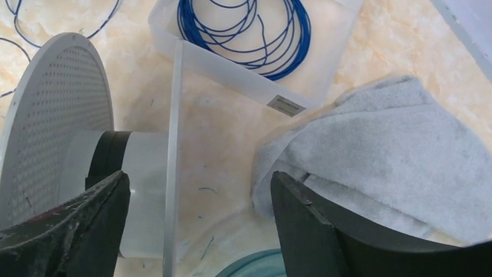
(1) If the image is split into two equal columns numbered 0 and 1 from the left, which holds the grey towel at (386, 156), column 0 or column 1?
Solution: Column 1.
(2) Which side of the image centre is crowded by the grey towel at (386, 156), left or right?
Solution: Right.
